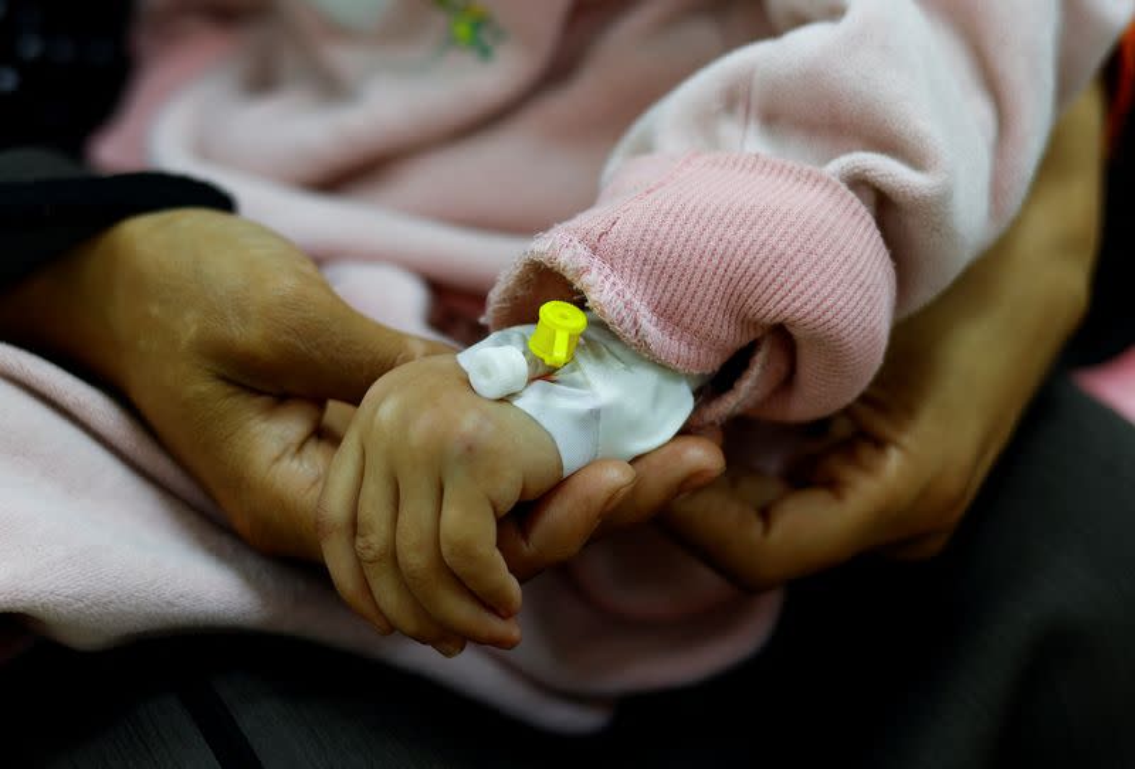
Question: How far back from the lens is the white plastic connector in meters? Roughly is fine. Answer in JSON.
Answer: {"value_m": 0.30}

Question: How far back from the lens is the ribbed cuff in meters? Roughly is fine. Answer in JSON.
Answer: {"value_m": 0.32}

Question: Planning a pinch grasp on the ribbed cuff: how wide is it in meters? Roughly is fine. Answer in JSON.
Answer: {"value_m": 0.08}

